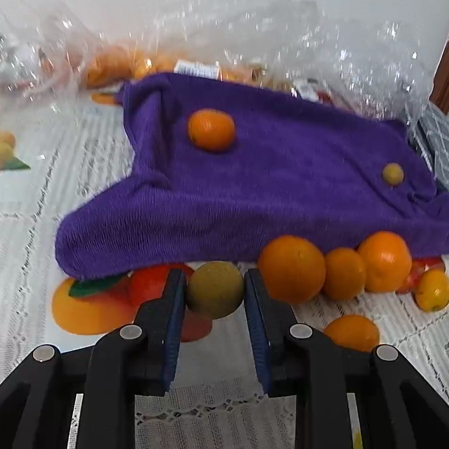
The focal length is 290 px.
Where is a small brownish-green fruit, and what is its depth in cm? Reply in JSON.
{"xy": [214, 293], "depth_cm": 10.8}
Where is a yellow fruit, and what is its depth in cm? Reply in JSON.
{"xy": [433, 292], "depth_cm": 16.0}
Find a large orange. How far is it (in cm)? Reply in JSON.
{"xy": [386, 255], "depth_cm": 15.9}
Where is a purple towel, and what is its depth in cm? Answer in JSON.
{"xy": [300, 169], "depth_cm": 26.5}
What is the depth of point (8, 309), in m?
0.113
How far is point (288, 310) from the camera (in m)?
0.089
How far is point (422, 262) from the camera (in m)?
0.212
